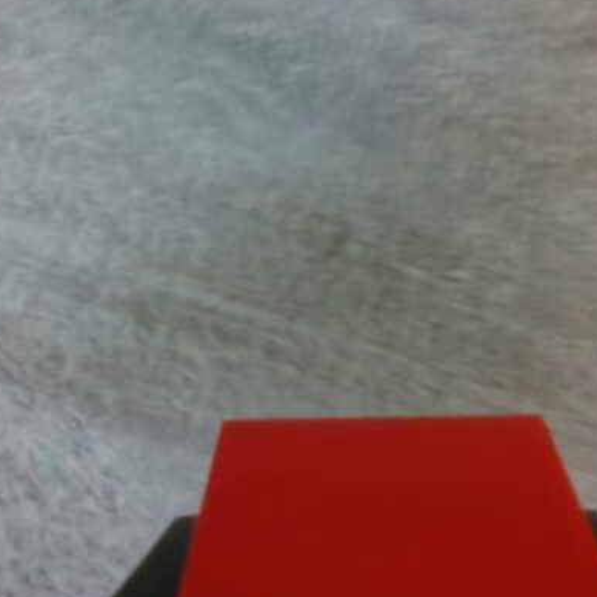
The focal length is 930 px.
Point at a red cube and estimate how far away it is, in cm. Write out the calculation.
Location: (391, 520)
Edges: (194, 528), (591, 528)
Span in pixels = 591 - 194 = 397 px
True span ≈ 3.8 cm
Distance = focal length · true span / span in pixels = 930 · 3.8 / 397 = 8.9 cm
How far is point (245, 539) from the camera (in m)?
0.089
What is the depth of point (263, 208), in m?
0.194
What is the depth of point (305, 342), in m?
0.204
